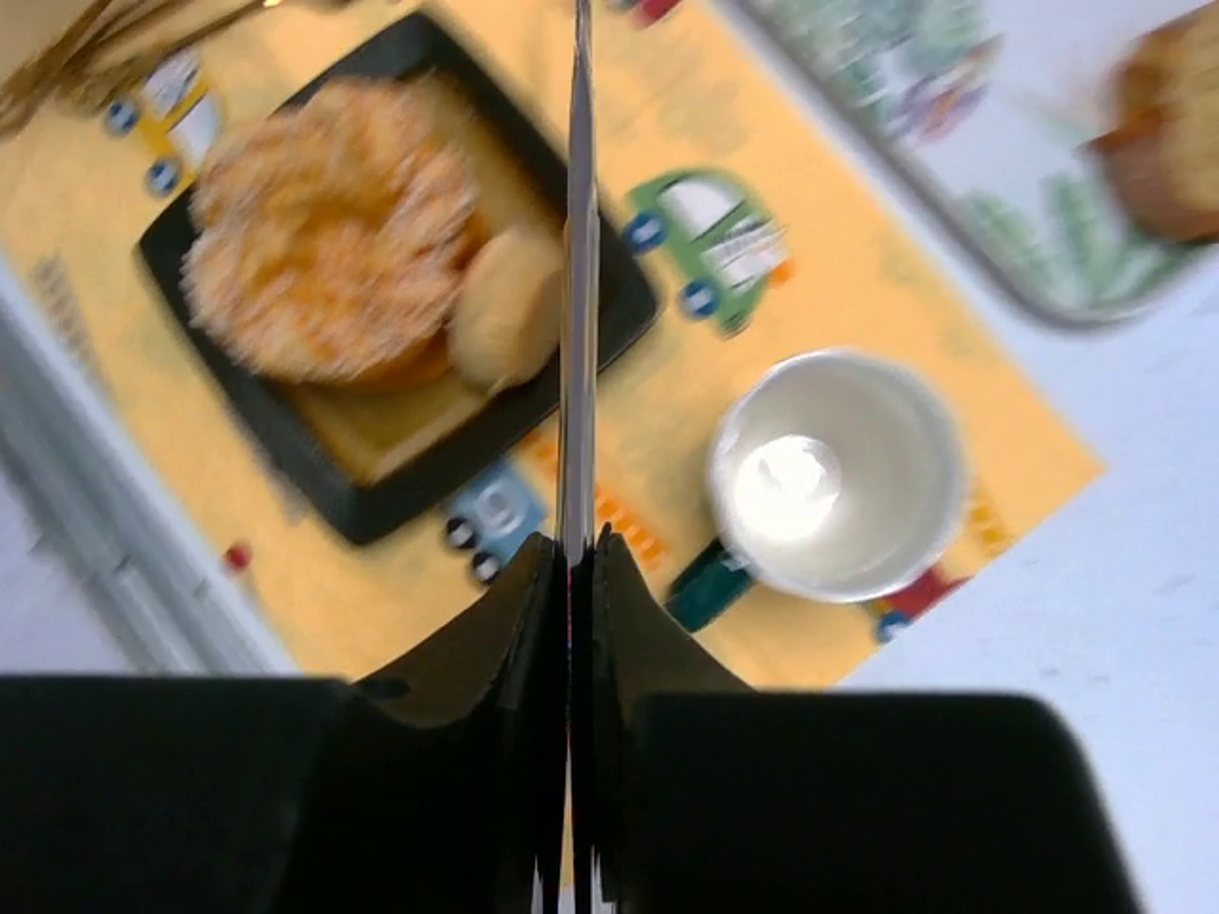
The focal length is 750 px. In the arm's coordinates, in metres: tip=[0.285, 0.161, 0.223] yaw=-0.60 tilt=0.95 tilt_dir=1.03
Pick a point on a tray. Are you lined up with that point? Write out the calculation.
Tray: at (362, 505)
Spot straight below the gripper: (635, 530)
Gap right in the picture ≈ -0.127 m
Gap up in the picture ≈ 0.010 m
Picture right, in the arm's axes = (cos(yaw), sin(yaw)) = (cos(-0.60), sin(-0.60)) = (0.825, -0.565)
Picture up, in the arm's axes = (-sin(yaw), cos(yaw)) = (0.565, 0.825)
Move = gap right × picture right + gap up × picture up = -0.127 × (0.825, -0.565) + 0.010 × (0.565, 0.825) = (-0.099, 0.080) m
Target = tip + move = (0.285, 0.161) + (-0.099, 0.080) = (0.186, 0.241) m
Distance to move = √((-0.099)² + 0.080²) = 0.127 m
Lined up (within 0.02 m)? 0.127 ≥ 0.02, so no
